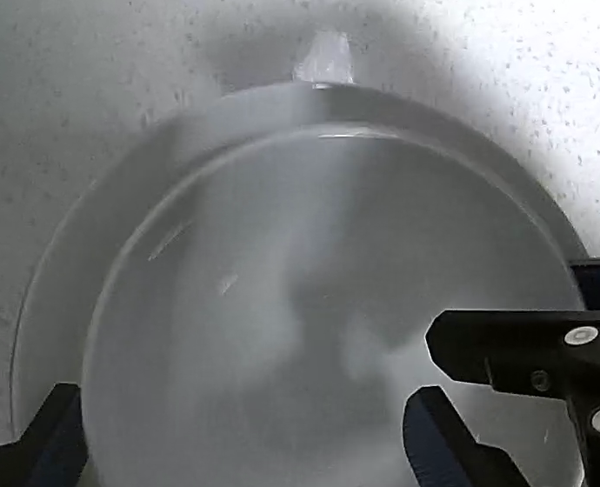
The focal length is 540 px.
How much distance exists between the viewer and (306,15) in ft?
0.772

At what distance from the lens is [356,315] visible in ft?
0.576

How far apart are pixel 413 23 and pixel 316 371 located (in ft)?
0.582

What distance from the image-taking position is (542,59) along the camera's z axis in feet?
0.851

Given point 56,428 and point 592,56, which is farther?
point 592,56

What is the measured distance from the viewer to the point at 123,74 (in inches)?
7.97

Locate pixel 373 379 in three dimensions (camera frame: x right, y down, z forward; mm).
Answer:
(25, 45, 174)

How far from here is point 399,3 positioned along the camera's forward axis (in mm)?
251

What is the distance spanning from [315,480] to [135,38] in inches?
7.41

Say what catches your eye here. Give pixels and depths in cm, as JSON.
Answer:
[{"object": "shallow white bowl", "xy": [307, 422], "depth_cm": 16.6}, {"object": "wider white plate", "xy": [42, 309], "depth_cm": 11.5}]

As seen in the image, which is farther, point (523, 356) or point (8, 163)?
point (8, 163)

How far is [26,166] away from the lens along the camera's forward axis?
181 millimetres

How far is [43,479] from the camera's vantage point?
0.082 m

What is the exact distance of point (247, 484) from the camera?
5.93 inches

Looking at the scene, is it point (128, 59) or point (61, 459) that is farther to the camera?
point (128, 59)

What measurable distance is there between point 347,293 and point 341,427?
0.146 ft

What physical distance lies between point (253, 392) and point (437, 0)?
0.722 ft

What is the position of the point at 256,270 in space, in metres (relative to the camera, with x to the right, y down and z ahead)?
(-0.013, 0.008, 0.163)
